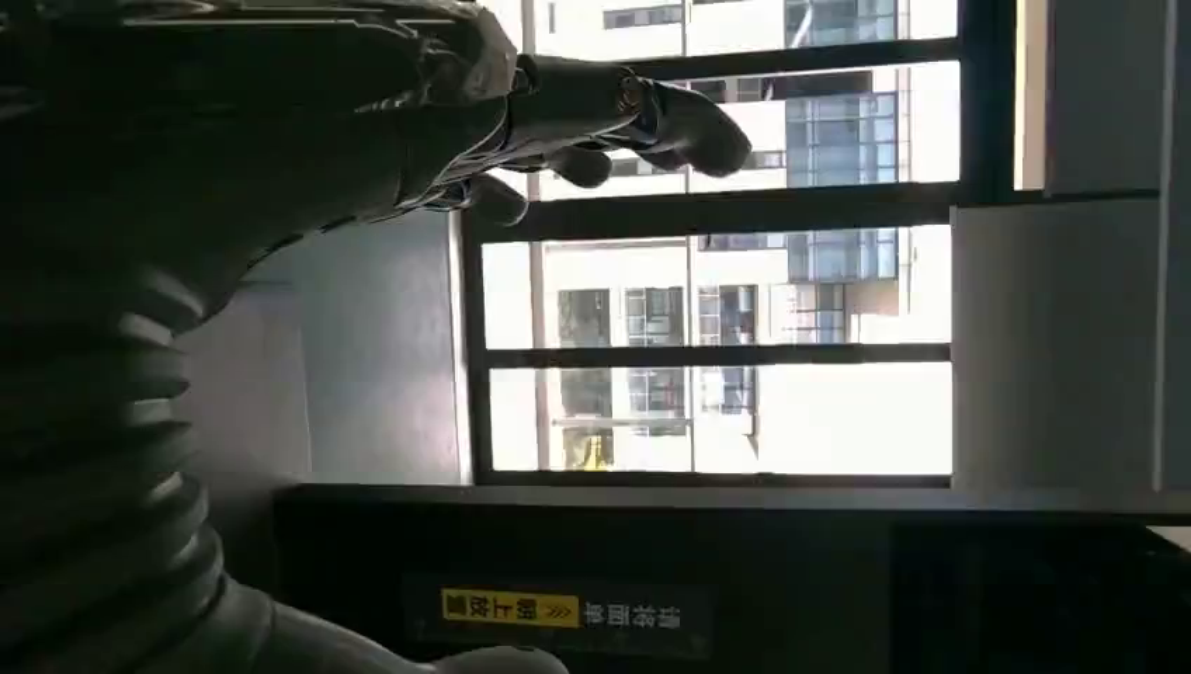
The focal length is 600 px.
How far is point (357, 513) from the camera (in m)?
0.41
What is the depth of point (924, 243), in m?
2.16
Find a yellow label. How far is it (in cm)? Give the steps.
Position in the image: (527, 610)
Opposite edges: (443, 604), (579, 613)
Apparent size = √((579 - 443)² + (613 - 604)²) = 136 px
Actual size ≈ 9.2 cm
Distance = focal length · actual size / apparent size = 600 · 9.2 / 136 = 40.6 cm
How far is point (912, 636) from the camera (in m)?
0.35
